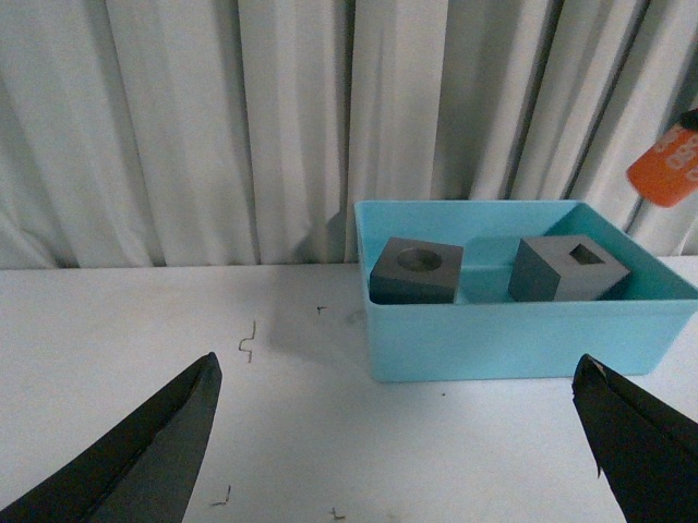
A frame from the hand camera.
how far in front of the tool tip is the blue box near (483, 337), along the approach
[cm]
About 23.9 cm along the axis.
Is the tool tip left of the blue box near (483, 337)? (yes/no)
yes
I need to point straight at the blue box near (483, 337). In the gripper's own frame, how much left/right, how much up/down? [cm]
It's 11.7 cm right and 18.8 cm down.
